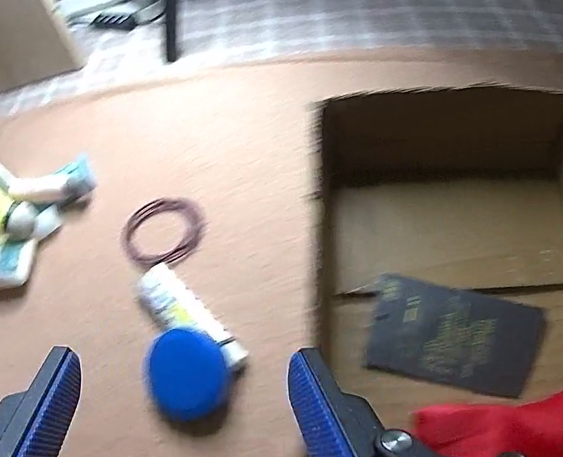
Find the depth of point 442,301.

approx. 212 millimetres

Find the depth of point 489,253.

approx. 221 millimetres

Find the depth of point 115,454.

approx. 201 millimetres

Find the depth of point 368,201.

approx. 249 millimetres

Find the depth of point 354,362.

approx. 210 millimetres

Find the depth of point 318,159.

approx. 205 millimetres

What distance separates point 108,323 from the camera?

approx. 243 millimetres

Can you measure point 368,201 to point 354,362?

approx. 93 millimetres

